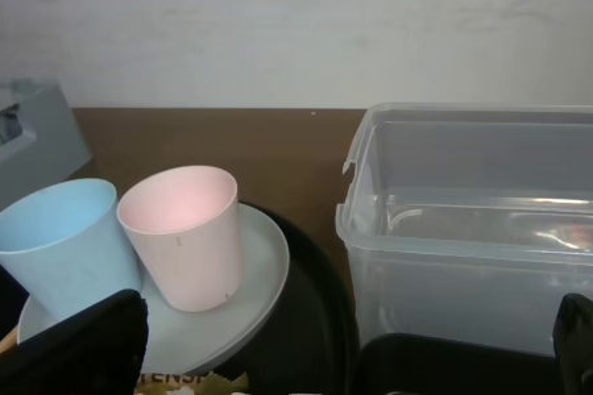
Keeping the gripper fixed, to line up with it the pale plate at pixel 195,340 would have to be pushed in this view to the right.
To reach the horizontal middle of the picture, the pink cup must slide right.
The answer for where the pale plate at pixel 195,340 is vertically in the image relative to the pink cup is down.
